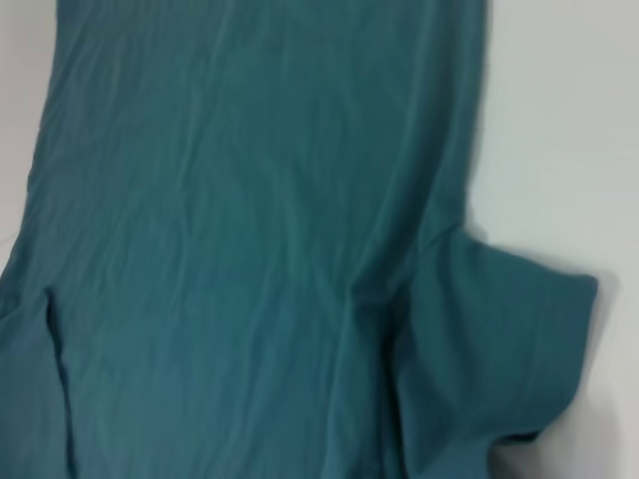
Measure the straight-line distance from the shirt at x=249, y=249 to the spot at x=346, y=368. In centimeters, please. 12.0 cm
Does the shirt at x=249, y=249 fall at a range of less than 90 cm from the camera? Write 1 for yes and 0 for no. 1
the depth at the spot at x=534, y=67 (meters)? 0.318 m
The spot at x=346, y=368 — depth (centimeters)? 32.7 cm
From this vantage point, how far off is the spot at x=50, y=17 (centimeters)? 78.9 cm
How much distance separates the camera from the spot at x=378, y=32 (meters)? 0.397 m
